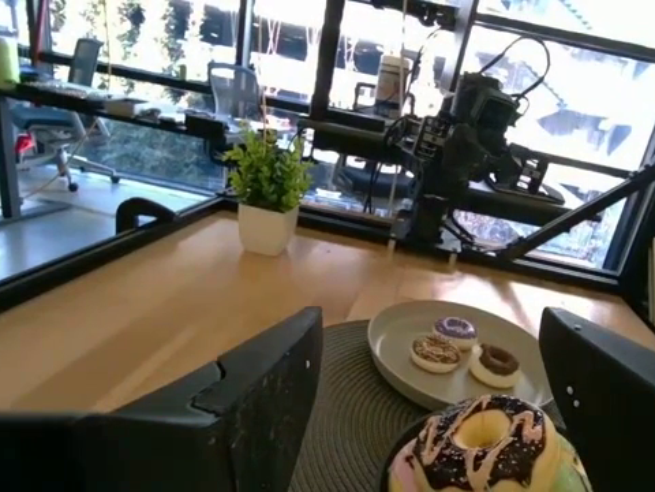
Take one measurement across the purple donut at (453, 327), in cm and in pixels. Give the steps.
Real size ~ 4.5 cm
Edges: (435, 328), (474, 328)
Size in the image = 474 - 435 = 39 px
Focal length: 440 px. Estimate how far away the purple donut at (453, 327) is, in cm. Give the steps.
Depth = focal length * real size / size in the image = 440 * 4.5 / 39 = 50.8 cm
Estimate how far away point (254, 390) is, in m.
0.066
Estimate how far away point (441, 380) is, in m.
0.419
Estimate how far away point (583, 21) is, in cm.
309.2
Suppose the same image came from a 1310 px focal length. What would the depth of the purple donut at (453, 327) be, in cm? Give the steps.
Depth = focal length * real size / size in the image = 1310 * 4.5 / 39 = 151.2 cm
